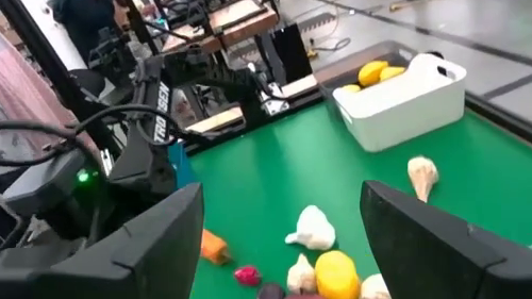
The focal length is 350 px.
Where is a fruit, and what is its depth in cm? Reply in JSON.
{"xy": [369, 71], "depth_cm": 76.4}
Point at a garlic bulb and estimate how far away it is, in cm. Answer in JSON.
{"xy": [301, 281], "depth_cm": 41.8}
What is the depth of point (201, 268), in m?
0.541
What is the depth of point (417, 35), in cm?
303.2
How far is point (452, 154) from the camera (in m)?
0.533
